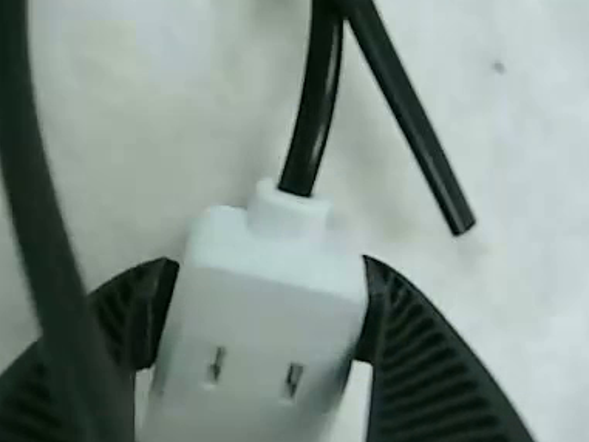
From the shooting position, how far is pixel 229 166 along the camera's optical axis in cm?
13.5

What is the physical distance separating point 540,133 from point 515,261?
0.025 m

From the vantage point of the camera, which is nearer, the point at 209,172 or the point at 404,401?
the point at 404,401

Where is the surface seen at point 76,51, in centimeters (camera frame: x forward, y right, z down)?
(13.2, -4.2, -3.2)

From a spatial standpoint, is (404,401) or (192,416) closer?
(404,401)

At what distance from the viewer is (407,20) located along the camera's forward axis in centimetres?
12.1

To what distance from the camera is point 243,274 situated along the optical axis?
4.40 inches

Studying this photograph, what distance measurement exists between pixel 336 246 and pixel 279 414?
3.0 centimetres

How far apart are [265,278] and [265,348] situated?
0.040ft

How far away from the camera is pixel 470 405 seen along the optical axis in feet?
0.310

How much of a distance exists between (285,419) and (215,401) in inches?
0.48

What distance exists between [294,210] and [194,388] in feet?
0.113

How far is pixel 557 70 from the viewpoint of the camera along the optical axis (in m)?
0.120

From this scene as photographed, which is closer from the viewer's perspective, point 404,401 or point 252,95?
point 404,401

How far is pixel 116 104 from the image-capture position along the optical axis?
0.134 metres

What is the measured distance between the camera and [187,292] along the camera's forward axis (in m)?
0.113

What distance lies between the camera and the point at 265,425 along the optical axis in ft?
0.396

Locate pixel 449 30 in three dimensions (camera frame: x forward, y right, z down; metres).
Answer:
(0.120, 0.027, -0.033)

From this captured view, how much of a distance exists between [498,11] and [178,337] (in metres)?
0.077

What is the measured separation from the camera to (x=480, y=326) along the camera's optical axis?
13.8 cm

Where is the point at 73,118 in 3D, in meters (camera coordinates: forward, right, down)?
(0.137, -0.044, -0.020)
